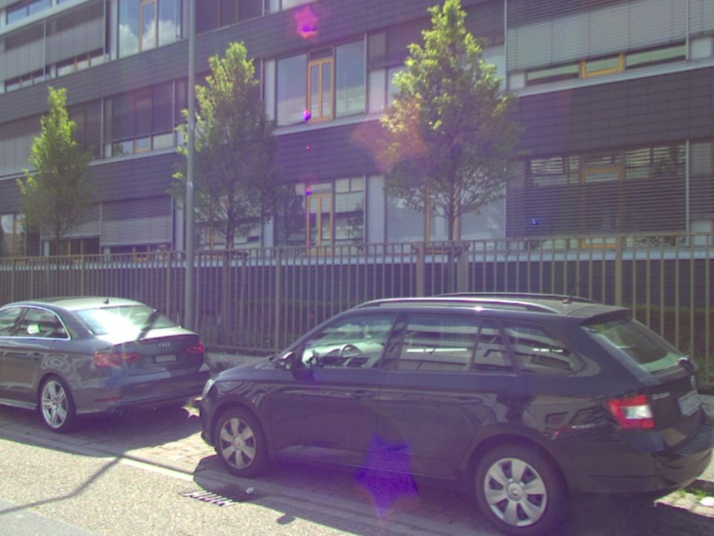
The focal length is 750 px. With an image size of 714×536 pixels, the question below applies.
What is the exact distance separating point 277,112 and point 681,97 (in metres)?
8.34

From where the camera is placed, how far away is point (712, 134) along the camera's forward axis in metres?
16.0

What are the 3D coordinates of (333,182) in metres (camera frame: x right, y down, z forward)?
(-0.68, -2.35, 21.45)

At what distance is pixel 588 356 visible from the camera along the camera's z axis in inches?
186

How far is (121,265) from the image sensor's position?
13597 mm

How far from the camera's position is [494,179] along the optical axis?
37.6ft

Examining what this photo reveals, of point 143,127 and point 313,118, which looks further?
point 143,127

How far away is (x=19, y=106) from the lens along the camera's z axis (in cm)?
3071

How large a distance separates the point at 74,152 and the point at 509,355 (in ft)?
49.5

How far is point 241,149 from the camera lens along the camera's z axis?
13.7 metres

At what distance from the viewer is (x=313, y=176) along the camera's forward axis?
2184 centimetres

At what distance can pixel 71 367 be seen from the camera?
25.0ft

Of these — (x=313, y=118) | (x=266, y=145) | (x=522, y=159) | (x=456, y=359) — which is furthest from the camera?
(x=313, y=118)

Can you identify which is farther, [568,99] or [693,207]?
[568,99]

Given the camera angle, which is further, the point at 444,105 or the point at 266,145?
the point at 266,145

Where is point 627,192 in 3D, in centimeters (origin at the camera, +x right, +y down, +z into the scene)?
(584, -160, 1686)

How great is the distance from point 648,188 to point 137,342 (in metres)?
12.5

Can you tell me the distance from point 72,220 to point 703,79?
45.8ft

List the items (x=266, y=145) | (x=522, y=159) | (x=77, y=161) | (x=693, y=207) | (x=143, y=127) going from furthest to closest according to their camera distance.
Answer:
(x=143, y=127), (x=77, y=161), (x=693, y=207), (x=266, y=145), (x=522, y=159)

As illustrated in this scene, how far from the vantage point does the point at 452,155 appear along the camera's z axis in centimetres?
1078

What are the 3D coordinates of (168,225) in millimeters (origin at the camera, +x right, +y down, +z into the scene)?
(-6403, -1397, 25267)

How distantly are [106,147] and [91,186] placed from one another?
36.8 feet

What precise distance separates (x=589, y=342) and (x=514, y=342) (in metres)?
0.51
